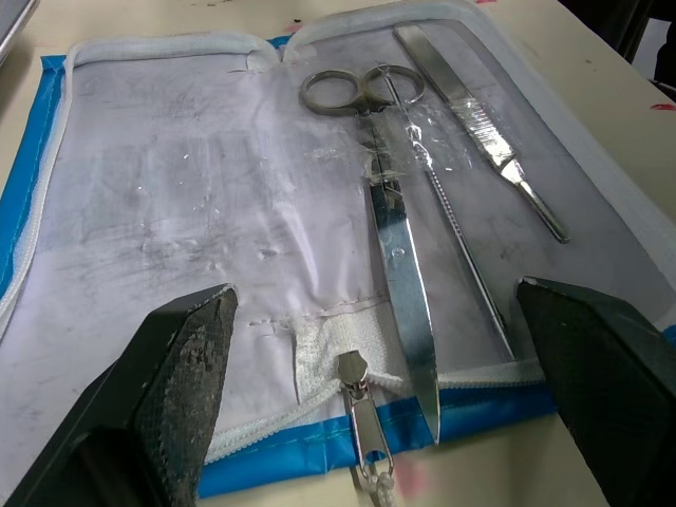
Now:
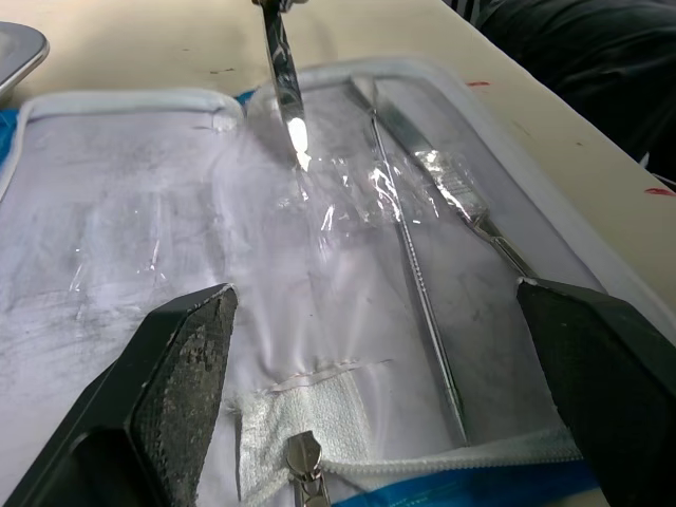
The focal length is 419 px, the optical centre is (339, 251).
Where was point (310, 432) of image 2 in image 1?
[356, 351]
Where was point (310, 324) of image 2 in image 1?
[351, 259]
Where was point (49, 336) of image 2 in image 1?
[120, 264]
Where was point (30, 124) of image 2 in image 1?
[76, 69]
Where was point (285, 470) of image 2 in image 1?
[337, 380]
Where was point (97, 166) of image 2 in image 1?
[145, 110]
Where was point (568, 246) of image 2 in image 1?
[594, 194]
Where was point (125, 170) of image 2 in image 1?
[171, 115]
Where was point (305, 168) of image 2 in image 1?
moved
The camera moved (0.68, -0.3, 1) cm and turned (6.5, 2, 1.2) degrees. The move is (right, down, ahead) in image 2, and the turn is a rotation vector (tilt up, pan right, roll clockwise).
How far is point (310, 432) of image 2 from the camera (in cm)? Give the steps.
Same point in image 1: (356, 351)
Lens distortion: small
Corrected for the turn = (356, 351) rotated by (-6.5, -2, -1.2) degrees = (344, 403)
Parallax in x = 344 - 310 = 34 px
Pixels from centre = 344 - 339 = 5 px
Depth = (focal length * move right - pixels from centre * move ahead) / parallax = (419 * 0.68 - 5 * 1) / 34 = (284.92 - 5) / 34 = 279.92 / 34 = 8.2 cm
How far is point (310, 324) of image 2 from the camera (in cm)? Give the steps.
Same point in image 1: (351, 259)
Lens distortion: small
Corrected for the turn = (351, 259) rotated by (-6.5, -2, -1.2) degrees = (337, 307)
Parallax in x = 337 - 310 = 27 px
Pixels from centre = 337 - 339 = -2 px
Depth = (focal length * move right - pixels from centre * move ahead) / parallax = (419 * 0.68 - (-2) * 1) / 27 = (284.92 - (-2)) / 27 = 286.92 / 27 = 10.6 cm
